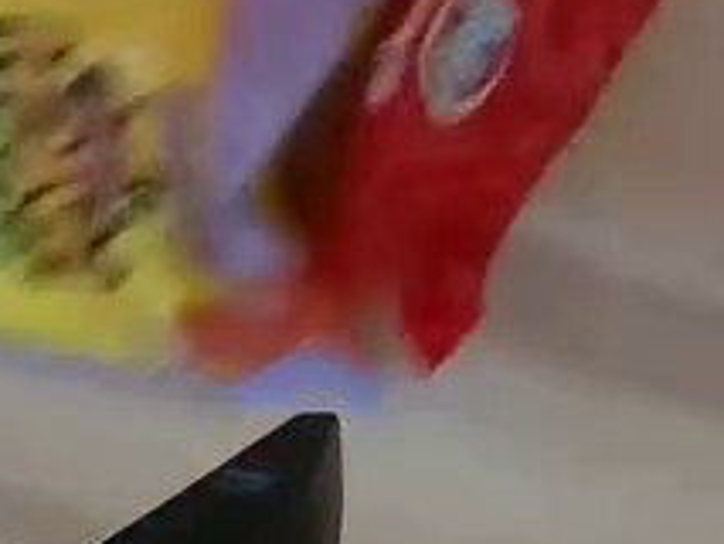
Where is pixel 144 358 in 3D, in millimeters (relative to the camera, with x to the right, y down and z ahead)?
(-34, 14, 180)

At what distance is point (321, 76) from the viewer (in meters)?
0.15

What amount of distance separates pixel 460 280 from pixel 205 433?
61 millimetres

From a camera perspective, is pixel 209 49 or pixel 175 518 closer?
pixel 175 518

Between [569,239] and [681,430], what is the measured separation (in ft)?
0.13

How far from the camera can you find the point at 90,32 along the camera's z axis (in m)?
0.16

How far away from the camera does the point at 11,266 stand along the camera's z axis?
0.17m

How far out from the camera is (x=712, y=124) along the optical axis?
166 millimetres

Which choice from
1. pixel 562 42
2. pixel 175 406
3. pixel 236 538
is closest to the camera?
pixel 236 538

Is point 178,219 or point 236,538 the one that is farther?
point 178,219

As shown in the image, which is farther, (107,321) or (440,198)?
(107,321)

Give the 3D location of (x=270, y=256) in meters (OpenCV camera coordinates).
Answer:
(-0.013, -0.002, 0.164)

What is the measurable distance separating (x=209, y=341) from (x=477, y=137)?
0.170 feet

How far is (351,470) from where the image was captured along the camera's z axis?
195 millimetres

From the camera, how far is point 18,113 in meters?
0.16

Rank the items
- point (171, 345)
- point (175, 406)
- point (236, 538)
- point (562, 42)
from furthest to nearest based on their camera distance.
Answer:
point (175, 406)
point (171, 345)
point (562, 42)
point (236, 538)

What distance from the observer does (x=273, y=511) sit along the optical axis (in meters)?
0.08

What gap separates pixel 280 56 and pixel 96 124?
2.8cm

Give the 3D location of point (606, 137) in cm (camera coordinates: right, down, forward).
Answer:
(3.8, -2.1, 17.0)

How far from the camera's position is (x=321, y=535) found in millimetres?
96

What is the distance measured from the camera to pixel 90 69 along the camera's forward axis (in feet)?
0.53

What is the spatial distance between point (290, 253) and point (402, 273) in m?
0.02

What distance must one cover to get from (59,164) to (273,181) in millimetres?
31
